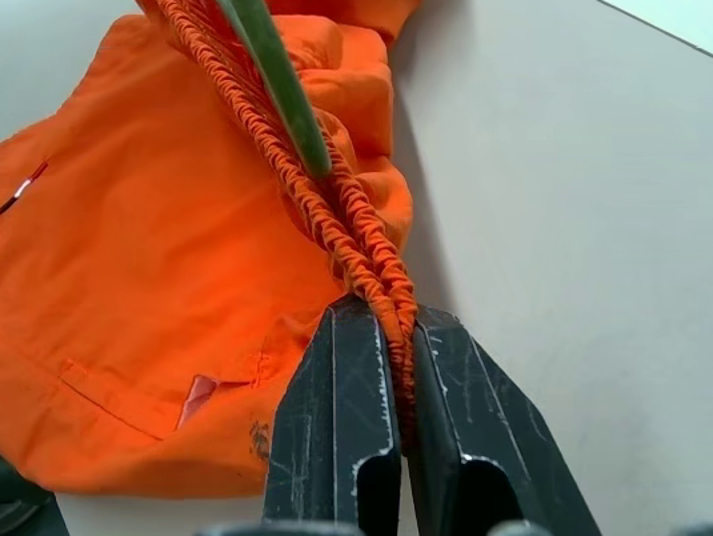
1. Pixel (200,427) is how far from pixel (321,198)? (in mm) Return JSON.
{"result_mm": 107}
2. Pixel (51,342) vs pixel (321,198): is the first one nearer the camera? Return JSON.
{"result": false}
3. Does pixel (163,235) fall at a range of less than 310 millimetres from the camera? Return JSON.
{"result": true}
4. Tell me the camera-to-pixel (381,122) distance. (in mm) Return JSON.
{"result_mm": 182}
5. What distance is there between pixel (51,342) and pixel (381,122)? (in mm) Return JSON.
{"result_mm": 161}
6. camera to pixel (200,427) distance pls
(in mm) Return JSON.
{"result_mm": 167}
